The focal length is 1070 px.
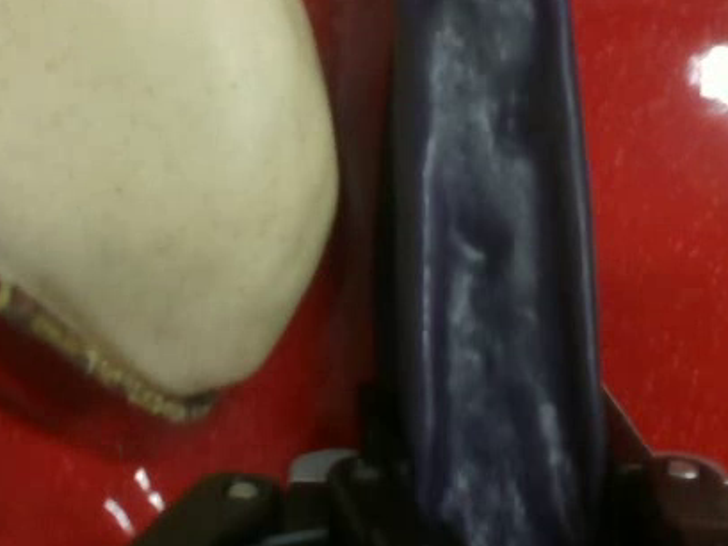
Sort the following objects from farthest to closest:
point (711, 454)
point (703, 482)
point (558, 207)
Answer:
1. point (711, 454)
2. point (558, 207)
3. point (703, 482)

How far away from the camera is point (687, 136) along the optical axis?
219 mm

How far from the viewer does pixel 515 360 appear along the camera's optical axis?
0.511ft

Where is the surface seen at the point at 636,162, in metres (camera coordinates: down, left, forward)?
(-0.022, -0.054, 0.219)

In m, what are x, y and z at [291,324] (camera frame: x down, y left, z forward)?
(0.011, 0.015, 0.218)

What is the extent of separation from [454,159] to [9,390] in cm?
9.9

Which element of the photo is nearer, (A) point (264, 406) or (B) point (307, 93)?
(B) point (307, 93)

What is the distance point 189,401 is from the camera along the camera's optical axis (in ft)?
0.624

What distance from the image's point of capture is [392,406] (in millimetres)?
163

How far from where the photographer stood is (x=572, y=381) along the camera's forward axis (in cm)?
15.6

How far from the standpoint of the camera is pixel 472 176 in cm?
15.9

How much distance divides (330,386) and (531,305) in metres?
0.070

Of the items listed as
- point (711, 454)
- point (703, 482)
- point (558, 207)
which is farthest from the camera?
point (711, 454)

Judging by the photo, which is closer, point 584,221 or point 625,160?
point 584,221

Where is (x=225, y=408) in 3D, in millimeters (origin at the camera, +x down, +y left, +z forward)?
(27, 28, 217)

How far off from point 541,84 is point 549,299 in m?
0.033

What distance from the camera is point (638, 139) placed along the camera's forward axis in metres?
0.219

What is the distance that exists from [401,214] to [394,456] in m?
0.035

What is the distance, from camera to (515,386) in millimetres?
155

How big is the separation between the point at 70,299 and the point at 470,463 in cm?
6.8

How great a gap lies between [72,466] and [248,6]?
9.6 cm

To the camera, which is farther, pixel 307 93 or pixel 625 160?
pixel 625 160

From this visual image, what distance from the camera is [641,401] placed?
0.711ft
